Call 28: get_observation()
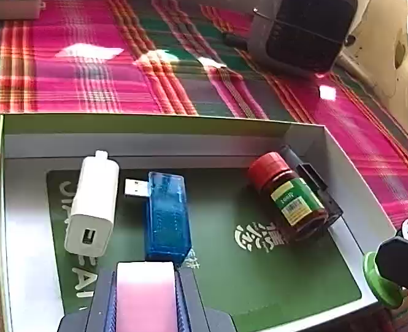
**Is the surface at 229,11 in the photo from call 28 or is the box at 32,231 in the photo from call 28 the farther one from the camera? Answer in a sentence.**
The surface at 229,11 in the photo from call 28 is more distant.

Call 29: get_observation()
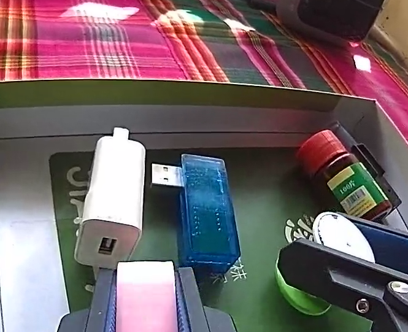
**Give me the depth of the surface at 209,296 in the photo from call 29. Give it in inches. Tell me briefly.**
5.9 inches from the camera.

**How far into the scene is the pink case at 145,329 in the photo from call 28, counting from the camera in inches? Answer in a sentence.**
It's roughly 3.9 inches from the lens.

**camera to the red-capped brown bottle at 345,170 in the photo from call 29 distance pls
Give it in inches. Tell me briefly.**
Roughly 7.4 inches.

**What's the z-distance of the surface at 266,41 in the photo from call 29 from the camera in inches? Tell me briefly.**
13.0 inches, roughly.

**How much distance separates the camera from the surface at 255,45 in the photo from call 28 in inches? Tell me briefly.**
Roughly 16.8 inches.

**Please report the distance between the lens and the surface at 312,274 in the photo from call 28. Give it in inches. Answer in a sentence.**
The surface at 312,274 in the photo from call 28 sits about 9.1 inches away.

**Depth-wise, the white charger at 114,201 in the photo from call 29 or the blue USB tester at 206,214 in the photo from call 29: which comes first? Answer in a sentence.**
The white charger is nearer.

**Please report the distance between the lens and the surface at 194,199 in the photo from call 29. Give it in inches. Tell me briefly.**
About 6.3 inches from the camera.

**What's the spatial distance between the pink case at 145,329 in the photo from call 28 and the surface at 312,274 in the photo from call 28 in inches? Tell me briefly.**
6.3 inches or so.

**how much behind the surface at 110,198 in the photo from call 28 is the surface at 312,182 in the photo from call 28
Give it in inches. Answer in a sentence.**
My estimate is 3.3 inches.

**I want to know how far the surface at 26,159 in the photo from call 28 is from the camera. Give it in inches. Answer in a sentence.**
It's roughly 8.4 inches from the lens.

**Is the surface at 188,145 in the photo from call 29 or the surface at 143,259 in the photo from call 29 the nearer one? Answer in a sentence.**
The surface at 143,259 in the photo from call 29 is closest.

